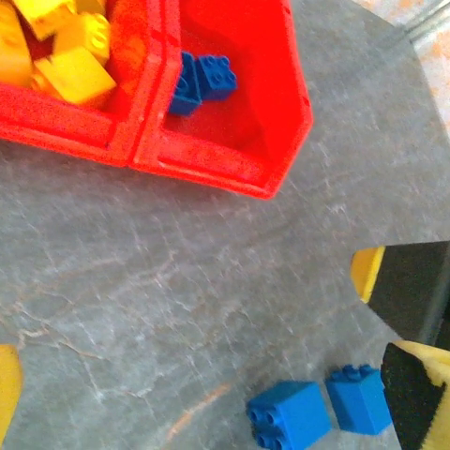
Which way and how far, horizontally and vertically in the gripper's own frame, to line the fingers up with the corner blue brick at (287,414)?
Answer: right 5.6 centimeters, down 13.5 centimeters
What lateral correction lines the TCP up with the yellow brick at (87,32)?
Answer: left 7.4 centimeters
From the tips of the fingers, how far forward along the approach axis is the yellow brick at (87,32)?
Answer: about 20.0 centimeters
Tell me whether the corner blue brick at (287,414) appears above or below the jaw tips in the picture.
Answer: below
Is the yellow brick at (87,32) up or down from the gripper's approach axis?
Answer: up
